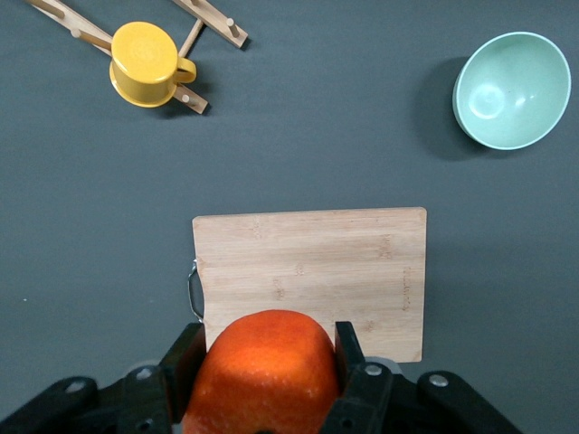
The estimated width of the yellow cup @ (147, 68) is 9.1 cm.
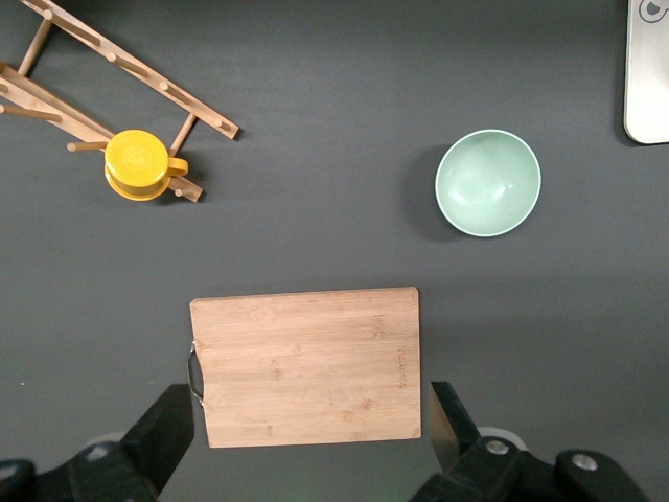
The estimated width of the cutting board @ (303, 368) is 32.4 cm.
